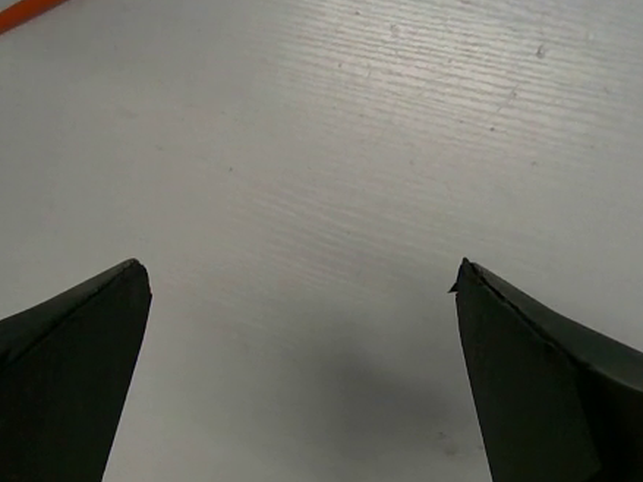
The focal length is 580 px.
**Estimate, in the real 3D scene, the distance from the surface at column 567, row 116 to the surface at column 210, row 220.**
0.171 meters

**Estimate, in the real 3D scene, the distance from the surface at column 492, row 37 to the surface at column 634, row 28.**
0.058 meters

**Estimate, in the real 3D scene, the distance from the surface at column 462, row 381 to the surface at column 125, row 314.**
0.178 meters

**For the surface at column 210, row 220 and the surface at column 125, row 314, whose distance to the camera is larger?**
the surface at column 210, row 220

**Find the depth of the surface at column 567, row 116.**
0.244 meters

